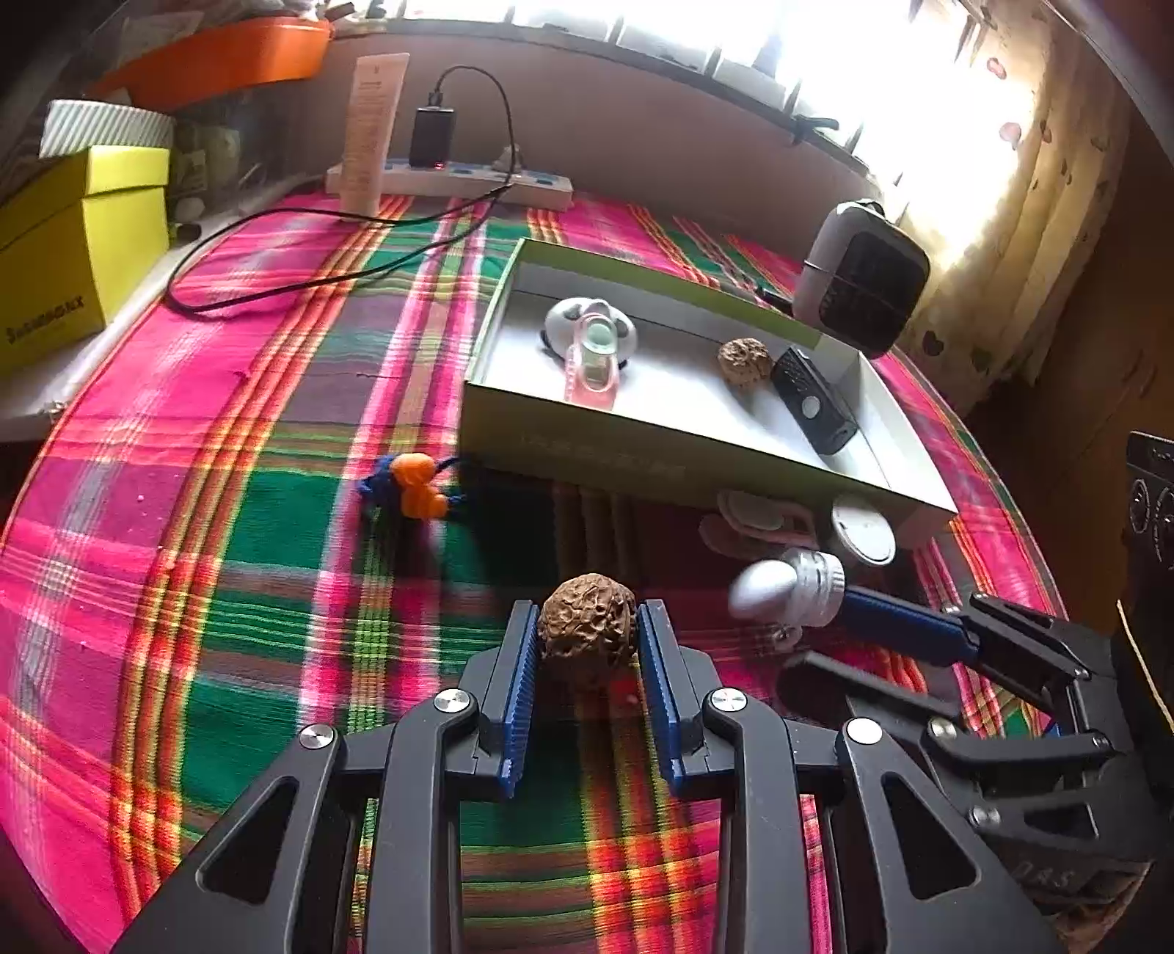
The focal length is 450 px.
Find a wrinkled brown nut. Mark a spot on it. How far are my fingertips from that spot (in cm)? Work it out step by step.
Where the fingertips would meet: pixel (586, 617), depth ≈ 13.1 cm
Wrinkled brown nut: pixel (588, 617), depth ≈ 10.7 cm
Forward = object depth − fingertip depth = 10.7 − 13.1 = -2.4 cm
Right of the fingertips ≈ 0.1 cm
Down from the fingertips ≈ -0.6 cm
Total distance = √(forward² + right² + down²) = √((-2.4)² + 0.1² + (-0.6)²) = 2.5 cm
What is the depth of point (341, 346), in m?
0.182
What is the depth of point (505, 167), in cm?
37.0
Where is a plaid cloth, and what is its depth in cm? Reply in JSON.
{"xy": [202, 597], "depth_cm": 9.9}
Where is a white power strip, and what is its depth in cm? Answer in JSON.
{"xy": [462, 180], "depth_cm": 34.4}
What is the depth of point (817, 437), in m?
0.225
